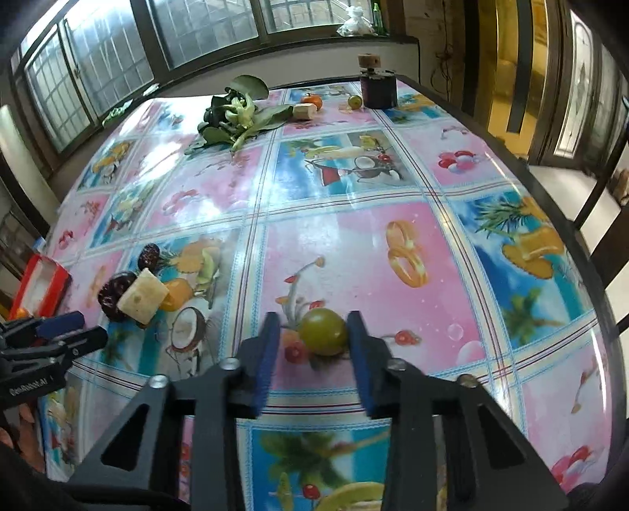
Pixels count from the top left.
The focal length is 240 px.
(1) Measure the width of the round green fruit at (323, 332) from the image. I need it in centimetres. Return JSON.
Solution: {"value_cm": 2}
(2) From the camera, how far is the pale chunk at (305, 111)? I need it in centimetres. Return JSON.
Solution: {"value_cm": 30}
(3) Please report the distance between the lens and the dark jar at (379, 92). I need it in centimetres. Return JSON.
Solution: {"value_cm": 29}
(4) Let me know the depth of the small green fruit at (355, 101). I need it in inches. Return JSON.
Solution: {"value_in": 12}
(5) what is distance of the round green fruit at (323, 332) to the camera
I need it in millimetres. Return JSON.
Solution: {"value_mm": 109}
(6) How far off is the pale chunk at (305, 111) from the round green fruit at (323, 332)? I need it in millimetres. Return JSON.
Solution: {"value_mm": 309}
